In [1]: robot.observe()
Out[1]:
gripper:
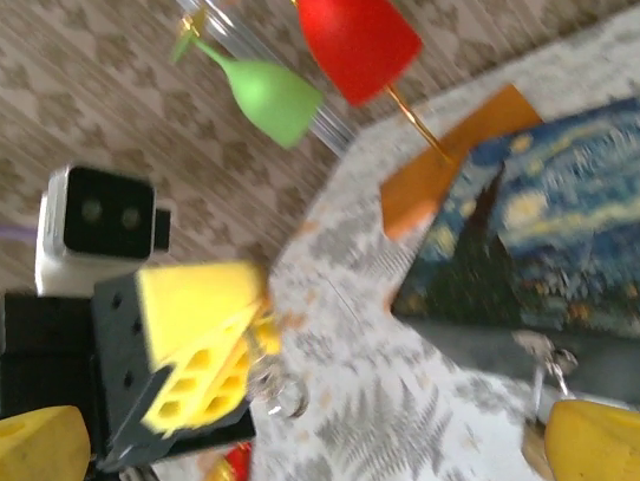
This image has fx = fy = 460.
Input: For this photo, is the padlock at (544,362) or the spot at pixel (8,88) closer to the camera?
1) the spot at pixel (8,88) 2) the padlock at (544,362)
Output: 2
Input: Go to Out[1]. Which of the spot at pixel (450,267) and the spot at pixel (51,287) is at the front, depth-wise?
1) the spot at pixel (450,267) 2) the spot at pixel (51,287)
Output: 2
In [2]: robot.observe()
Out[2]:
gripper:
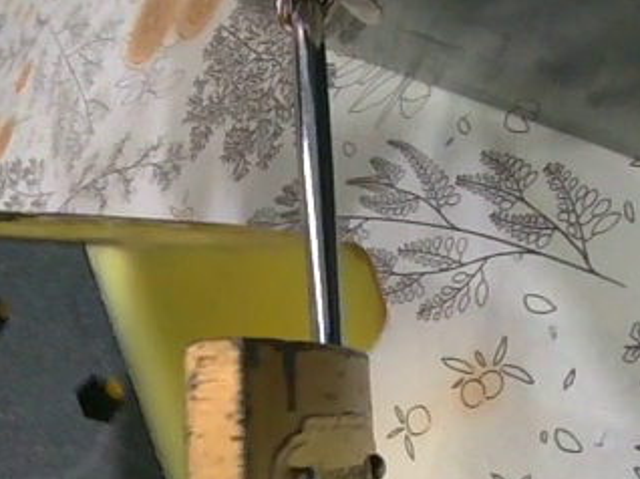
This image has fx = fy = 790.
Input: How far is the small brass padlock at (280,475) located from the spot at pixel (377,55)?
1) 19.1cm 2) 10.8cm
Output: 2
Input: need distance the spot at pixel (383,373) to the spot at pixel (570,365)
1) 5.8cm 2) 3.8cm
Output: 2
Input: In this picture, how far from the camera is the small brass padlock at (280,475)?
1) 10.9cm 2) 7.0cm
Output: 2
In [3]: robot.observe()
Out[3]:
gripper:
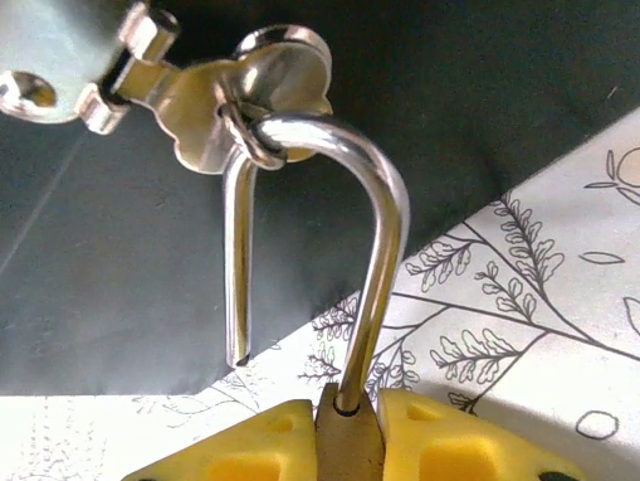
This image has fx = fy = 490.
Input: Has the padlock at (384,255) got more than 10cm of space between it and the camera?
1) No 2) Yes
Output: 1
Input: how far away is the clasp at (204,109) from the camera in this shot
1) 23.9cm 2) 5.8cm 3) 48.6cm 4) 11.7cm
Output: 2
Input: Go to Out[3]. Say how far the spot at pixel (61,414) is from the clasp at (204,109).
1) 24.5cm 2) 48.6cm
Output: 1
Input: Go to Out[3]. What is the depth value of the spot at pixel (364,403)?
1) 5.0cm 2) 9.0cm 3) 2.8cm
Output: 2
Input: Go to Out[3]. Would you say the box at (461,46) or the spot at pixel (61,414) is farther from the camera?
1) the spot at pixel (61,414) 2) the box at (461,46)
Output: 1
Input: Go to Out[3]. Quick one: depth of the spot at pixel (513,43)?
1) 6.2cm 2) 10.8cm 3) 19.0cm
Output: 1
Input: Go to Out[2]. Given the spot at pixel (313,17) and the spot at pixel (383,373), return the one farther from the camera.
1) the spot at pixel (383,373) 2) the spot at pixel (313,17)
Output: 1
